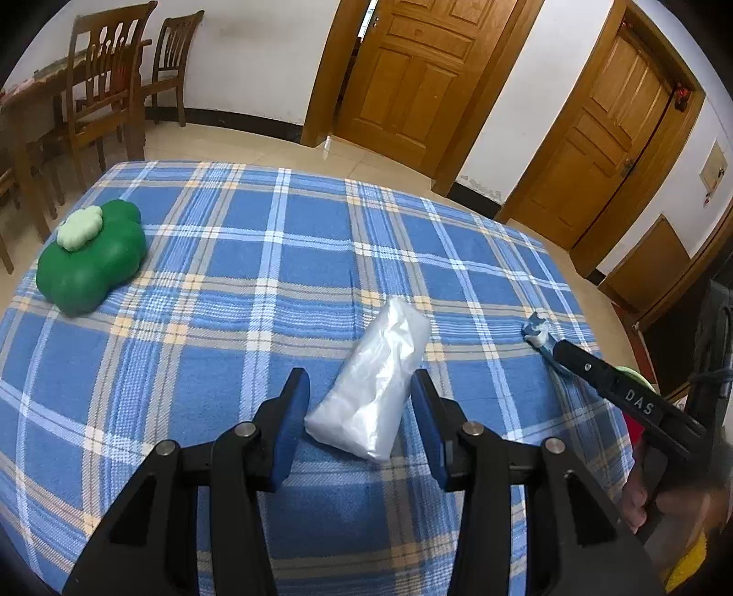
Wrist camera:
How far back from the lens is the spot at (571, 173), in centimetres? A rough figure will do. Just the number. 143
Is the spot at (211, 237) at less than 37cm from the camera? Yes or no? Yes
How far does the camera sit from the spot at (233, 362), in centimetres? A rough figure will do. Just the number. 13
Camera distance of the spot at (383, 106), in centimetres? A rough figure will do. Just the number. 154
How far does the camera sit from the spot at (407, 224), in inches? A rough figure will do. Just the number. 10
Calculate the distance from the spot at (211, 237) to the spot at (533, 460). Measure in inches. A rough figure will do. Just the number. 9
